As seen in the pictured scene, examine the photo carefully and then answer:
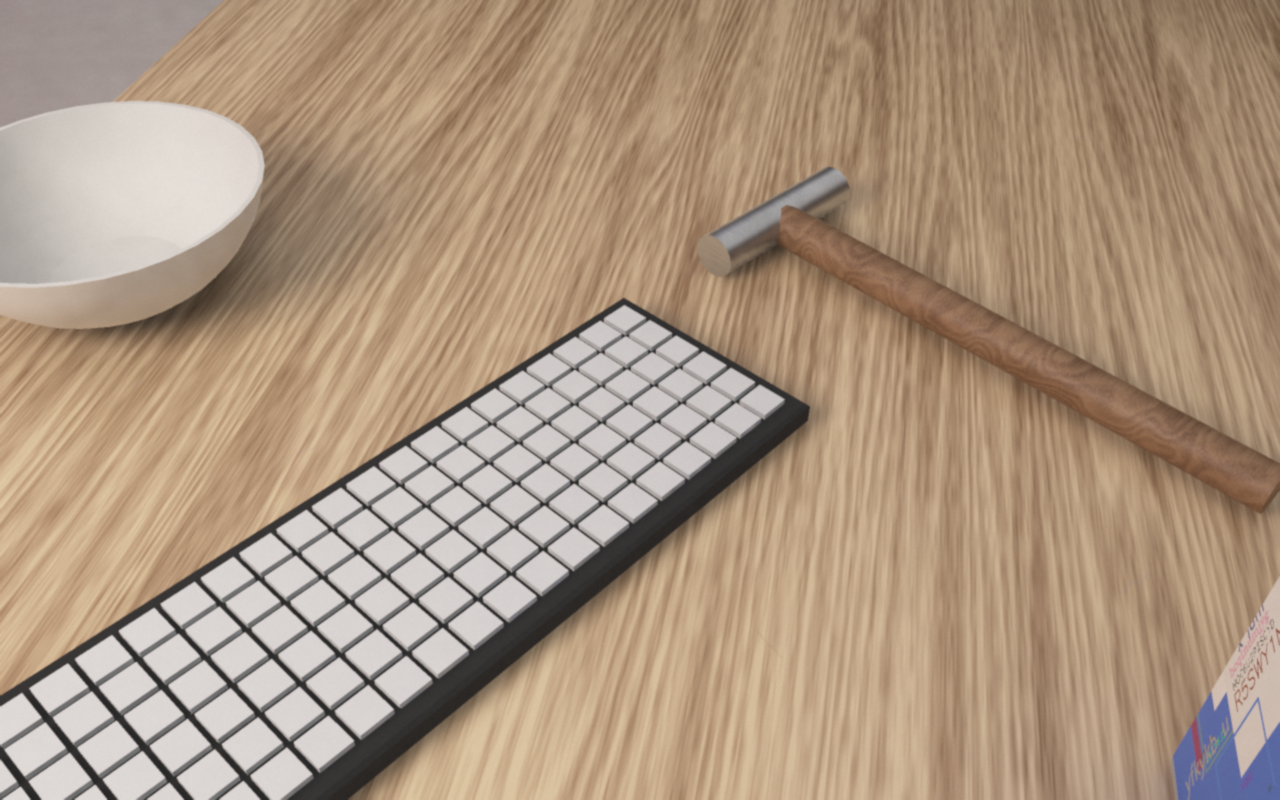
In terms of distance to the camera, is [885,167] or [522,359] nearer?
[522,359]

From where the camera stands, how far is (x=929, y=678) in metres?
0.491

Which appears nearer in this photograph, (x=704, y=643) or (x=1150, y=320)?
(x=704, y=643)

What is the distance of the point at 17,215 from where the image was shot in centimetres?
69.2

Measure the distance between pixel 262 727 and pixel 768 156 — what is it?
0.508 m

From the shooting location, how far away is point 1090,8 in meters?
0.979

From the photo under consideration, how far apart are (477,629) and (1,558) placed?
8.94 inches

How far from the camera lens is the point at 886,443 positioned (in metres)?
0.594

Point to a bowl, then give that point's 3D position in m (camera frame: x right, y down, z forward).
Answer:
(120, 210), at (-0.317, -0.116, 0.720)

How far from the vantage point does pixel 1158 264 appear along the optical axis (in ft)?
2.334

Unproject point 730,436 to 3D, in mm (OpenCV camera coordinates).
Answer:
(44, 18, 572)

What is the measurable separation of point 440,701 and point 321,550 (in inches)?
3.76

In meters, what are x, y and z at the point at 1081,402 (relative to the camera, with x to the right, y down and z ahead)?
(0.224, 0.001, 0.598)

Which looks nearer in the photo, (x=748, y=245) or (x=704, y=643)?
(x=704, y=643)

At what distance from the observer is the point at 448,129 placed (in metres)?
0.819

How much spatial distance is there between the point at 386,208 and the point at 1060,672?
48.1cm

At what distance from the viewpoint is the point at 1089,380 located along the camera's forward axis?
59.6 centimetres

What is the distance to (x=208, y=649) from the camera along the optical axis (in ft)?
1.564
